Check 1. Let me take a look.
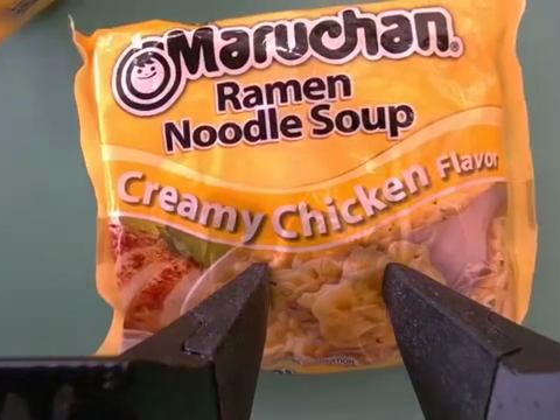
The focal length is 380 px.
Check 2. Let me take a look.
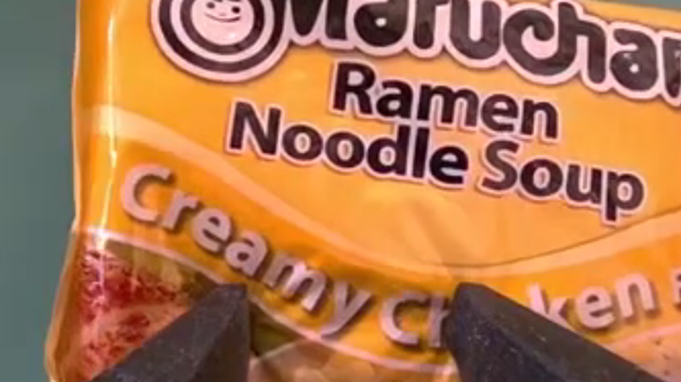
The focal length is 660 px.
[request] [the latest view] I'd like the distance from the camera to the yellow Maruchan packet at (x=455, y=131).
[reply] 4.0 inches, roughly.
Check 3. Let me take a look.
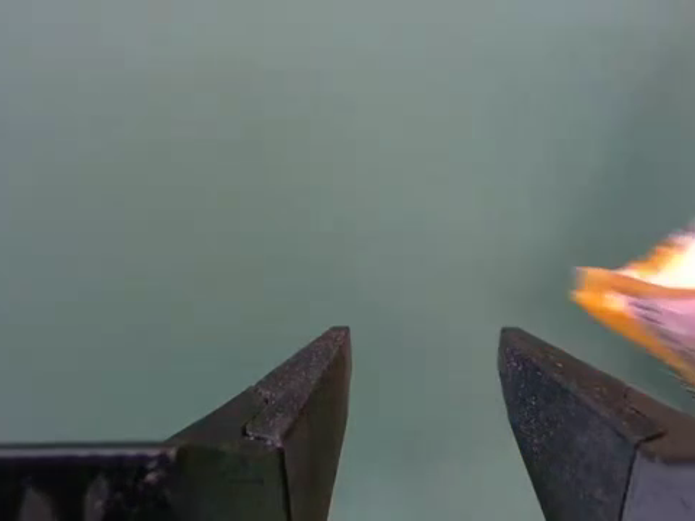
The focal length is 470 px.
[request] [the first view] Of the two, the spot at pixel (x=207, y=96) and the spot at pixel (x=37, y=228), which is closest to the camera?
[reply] The spot at pixel (x=207, y=96), it seems.
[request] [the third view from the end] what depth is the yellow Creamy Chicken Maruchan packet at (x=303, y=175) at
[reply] Approximately 3.8 inches.
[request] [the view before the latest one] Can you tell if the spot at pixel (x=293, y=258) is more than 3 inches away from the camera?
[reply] yes
